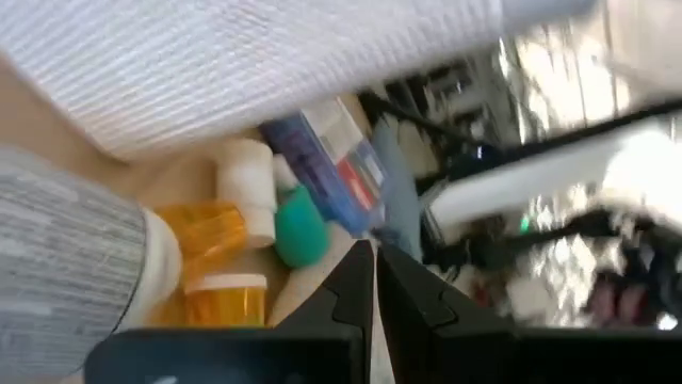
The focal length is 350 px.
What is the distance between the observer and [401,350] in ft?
0.26

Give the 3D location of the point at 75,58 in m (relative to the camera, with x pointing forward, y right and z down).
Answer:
(0.148, -0.117, -0.060)

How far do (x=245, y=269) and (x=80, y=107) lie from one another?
13.3cm

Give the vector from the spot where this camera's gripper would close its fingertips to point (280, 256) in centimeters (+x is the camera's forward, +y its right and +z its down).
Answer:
(17.0, -6.1, 3.0)

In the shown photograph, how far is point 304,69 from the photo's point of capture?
14.1 cm

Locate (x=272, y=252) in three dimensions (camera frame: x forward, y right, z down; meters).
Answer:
(0.273, -0.057, 0.044)

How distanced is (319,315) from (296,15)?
4.47 inches

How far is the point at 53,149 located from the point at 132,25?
2.60 inches

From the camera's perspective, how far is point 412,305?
0.222 feet

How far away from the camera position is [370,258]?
9.1 centimetres

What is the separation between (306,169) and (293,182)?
0.04m

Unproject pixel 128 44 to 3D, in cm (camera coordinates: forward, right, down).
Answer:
(14.4, -9.1, -6.4)

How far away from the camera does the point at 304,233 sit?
28.7cm

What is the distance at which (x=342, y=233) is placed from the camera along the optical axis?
353mm

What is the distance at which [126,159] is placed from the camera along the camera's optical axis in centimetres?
18.0

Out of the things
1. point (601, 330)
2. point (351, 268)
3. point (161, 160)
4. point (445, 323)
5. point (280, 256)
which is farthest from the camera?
point (280, 256)

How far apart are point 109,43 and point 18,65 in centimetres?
4.6

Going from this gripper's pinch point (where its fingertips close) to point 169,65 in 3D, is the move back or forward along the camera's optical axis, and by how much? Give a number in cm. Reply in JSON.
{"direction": "forward", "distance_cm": 3.8}

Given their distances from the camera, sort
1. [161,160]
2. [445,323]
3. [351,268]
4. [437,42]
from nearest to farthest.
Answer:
[445,323]
[351,268]
[437,42]
[161,160]

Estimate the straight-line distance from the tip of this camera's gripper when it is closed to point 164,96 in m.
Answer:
0.12

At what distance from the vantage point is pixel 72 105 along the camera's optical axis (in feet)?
0.53

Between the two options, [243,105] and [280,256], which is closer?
[243,105]

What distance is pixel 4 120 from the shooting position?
138 mm

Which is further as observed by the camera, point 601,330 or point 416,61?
point 416,61

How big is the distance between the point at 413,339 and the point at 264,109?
122mm

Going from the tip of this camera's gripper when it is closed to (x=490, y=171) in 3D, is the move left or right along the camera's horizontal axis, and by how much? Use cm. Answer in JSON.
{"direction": "right", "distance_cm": 40.3}
